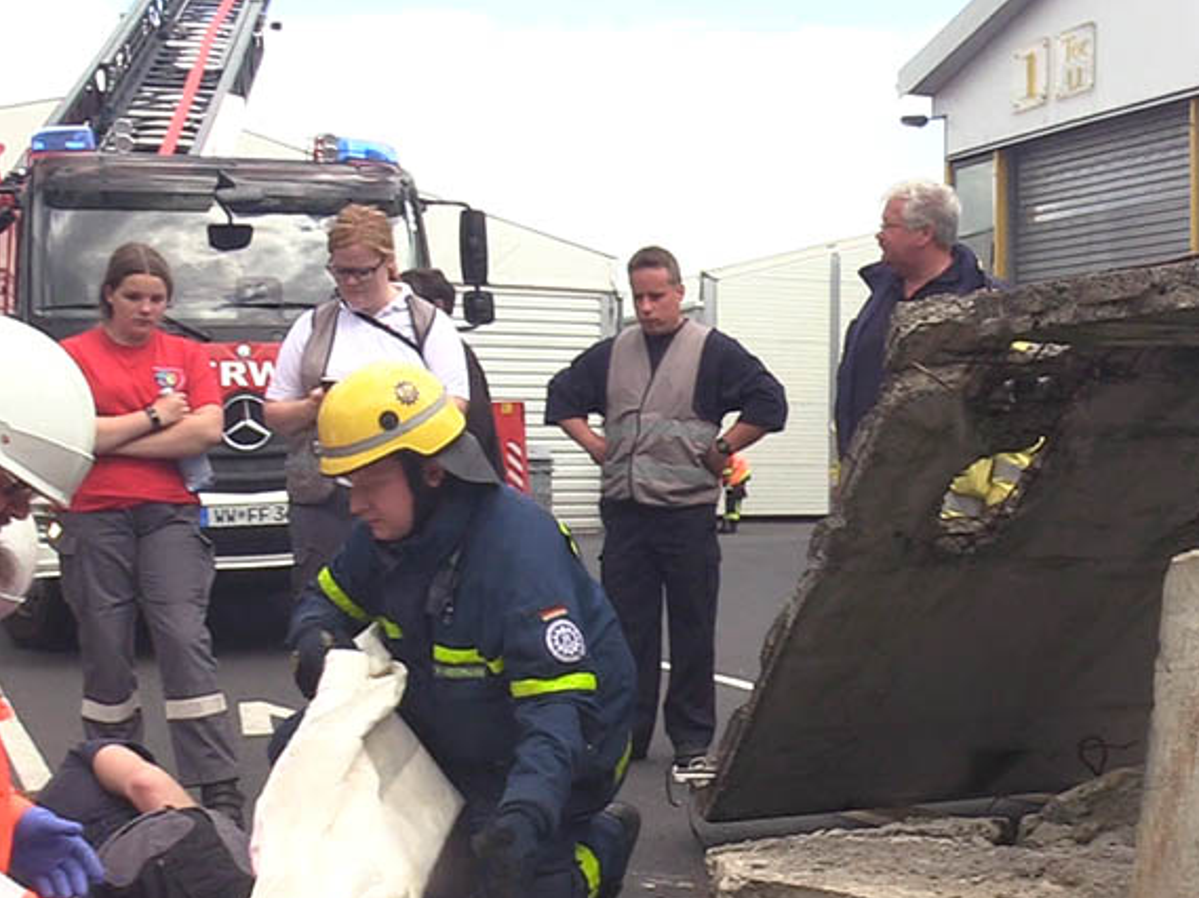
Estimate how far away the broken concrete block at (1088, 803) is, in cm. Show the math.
Edge pixels: (1020, 824), (1138, 822)
Real span ≈ 28.1 cm
Span in the image = √((1138 − 1020)² + (824 − 822)²) = 118 px
Focal length ≈ 1860 px
Distance = focal length × real span / span in the image = 1860 × 28.1 / 118 = 442.9 cm
